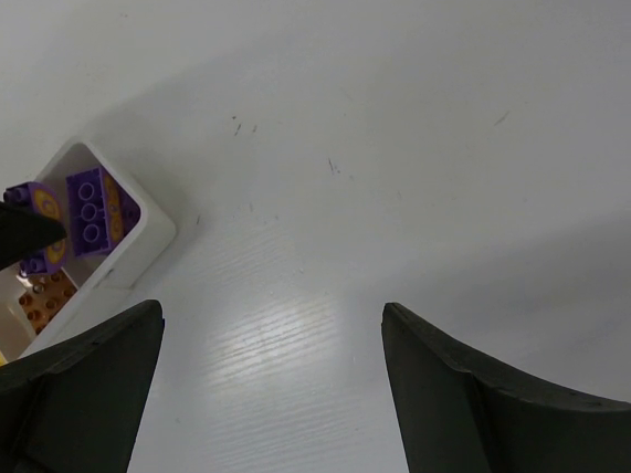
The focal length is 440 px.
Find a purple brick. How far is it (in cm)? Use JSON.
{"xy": [94, 190], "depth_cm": 31.6}
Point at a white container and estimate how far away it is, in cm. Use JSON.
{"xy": [104, 279], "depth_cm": 30.1}
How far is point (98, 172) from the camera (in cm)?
31.9
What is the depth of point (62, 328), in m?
0.31
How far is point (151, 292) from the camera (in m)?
0.36
